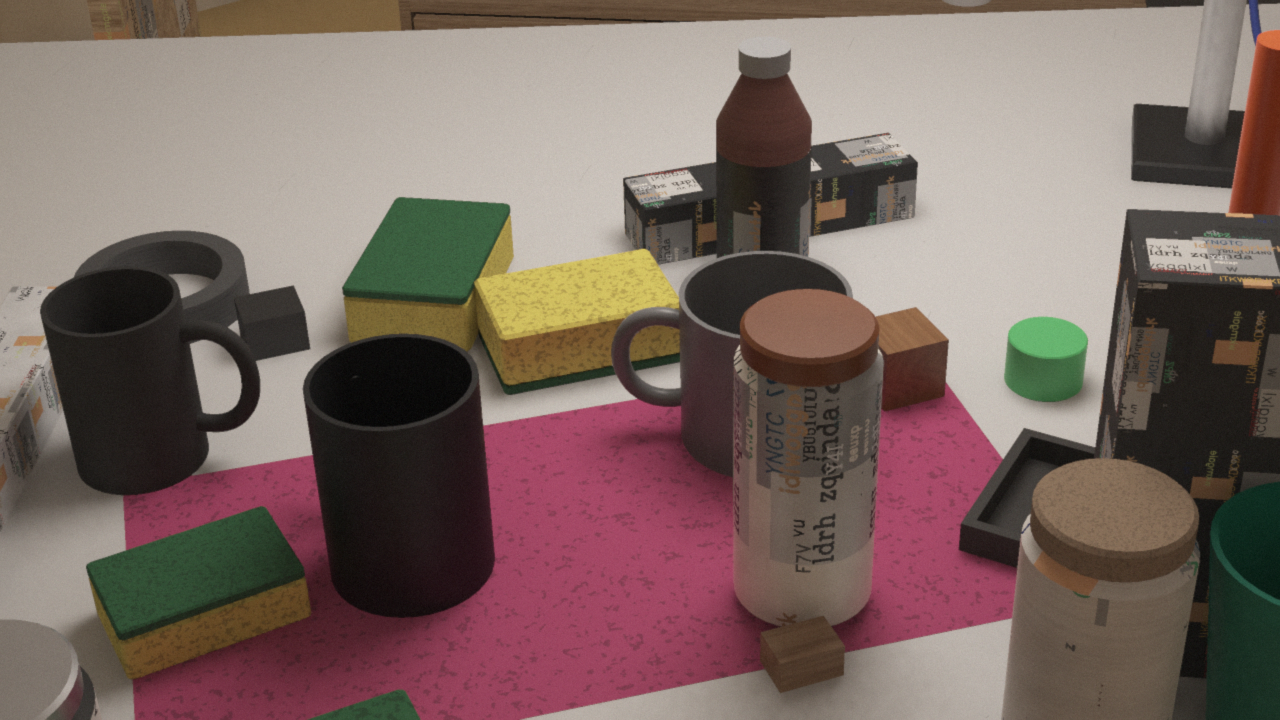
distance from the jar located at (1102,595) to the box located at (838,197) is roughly 0.51 m
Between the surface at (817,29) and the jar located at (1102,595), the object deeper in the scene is the surface at (817,29).
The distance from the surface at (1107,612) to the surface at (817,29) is 0.84 m.
